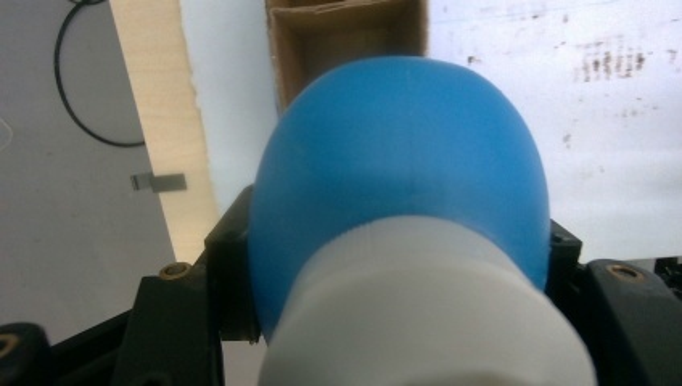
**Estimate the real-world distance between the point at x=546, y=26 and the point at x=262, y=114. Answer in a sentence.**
The estimated distance from the point at x=262, y=114 to the point at x=546, y=26 is 31.8 cm.

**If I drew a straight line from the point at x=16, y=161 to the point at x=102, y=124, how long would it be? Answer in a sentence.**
The estimated distance from the point at x=102, y=124 to the point at x=16, y=161 is 31.5 cm.

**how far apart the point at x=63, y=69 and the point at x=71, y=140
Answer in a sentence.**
The segment joining the point at x=63, y=69 and the point at x=71, y=140 has a length of 20.8 cm.

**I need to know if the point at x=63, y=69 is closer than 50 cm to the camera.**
nope

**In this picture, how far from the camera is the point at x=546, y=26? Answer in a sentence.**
In camera coordinates, the point at x=546, y=26 has a depth of 36.2 cm.

